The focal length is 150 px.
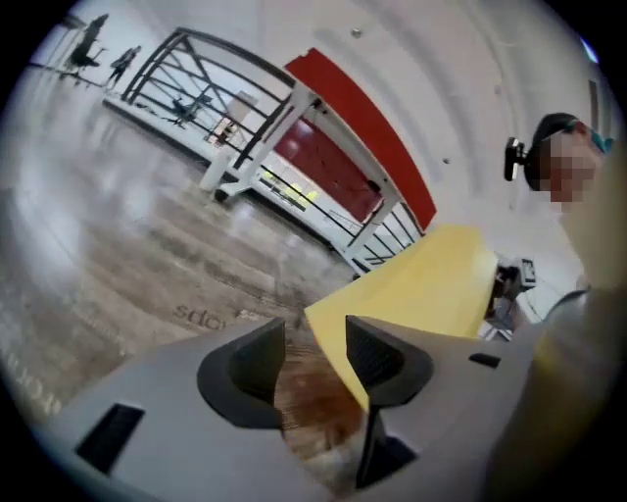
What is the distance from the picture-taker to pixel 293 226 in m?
1.181

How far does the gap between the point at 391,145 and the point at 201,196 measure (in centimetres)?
86.1

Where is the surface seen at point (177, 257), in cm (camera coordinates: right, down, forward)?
(-25.5, 2.1, 22.1)

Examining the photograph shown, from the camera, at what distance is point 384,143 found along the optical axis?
57.1cm

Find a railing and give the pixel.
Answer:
(195,78)

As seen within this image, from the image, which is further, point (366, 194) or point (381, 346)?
point (366, 194)

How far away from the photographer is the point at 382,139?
560 mm

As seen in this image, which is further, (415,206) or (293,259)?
(415,206)

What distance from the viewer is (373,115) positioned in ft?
1.647

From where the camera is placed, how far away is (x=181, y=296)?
0.579 ft

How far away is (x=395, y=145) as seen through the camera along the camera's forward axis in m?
0.591

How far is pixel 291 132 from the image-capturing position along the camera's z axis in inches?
37.46

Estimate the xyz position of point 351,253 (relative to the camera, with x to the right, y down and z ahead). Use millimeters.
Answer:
(304, 59, 1176)

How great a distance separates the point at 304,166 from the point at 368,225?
698 millimetres

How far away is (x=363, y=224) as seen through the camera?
129.9 cm

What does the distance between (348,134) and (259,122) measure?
77.2 centimetres

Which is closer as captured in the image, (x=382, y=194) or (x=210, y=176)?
(x=210, y=176)

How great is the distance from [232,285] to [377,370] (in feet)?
0.967

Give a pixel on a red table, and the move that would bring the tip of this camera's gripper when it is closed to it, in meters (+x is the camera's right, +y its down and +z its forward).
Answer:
(355,125), offset (0.163, -0.551, 0.392)
